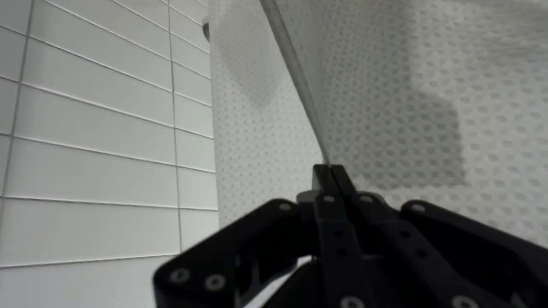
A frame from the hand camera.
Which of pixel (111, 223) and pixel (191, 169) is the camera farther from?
Pixel (191, 169).
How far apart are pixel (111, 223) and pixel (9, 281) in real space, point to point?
Around 12.1 centimeters.
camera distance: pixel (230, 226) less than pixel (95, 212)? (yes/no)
Yes.
